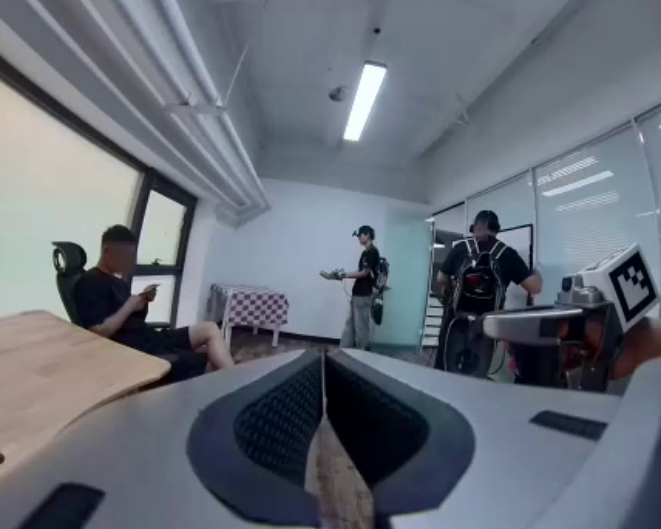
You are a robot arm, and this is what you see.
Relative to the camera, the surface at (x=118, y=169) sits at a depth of 1197 mm.
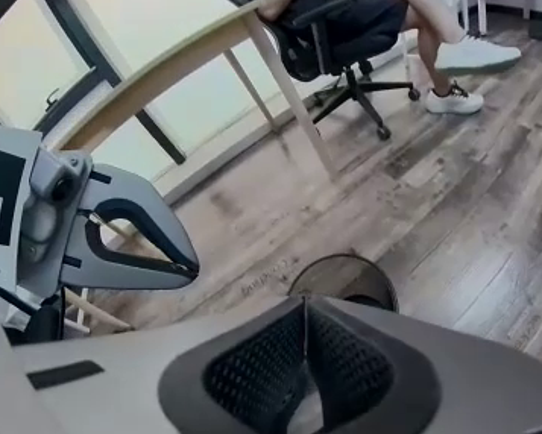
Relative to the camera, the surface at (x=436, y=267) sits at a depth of 585 mm.
